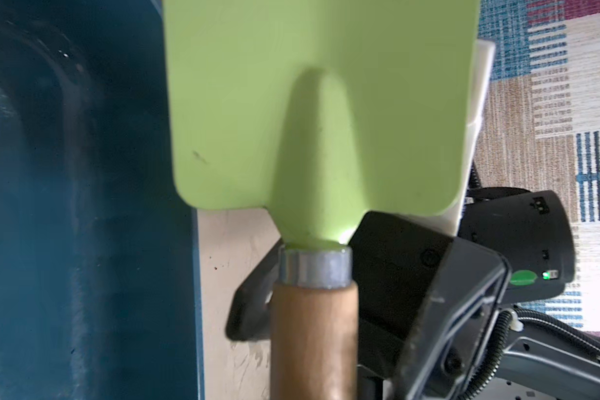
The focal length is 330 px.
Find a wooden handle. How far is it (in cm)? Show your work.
Position in the image: (313, 326)
Edge pixels: (271, 397), (356, 398)
Size in pixels = sqrt((356 - 271)^2 + (398 - 397)^2) = 85 px
Real size ≈ 2.0 cm
Depth = focal length * real size / size in pixels = 330 * 2.0 / 85 = 7.8 cm
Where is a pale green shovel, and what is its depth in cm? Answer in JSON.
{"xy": [323, 23], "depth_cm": 6.5}
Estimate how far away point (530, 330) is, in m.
0.287
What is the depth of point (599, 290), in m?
0.589
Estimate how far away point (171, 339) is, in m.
0.197
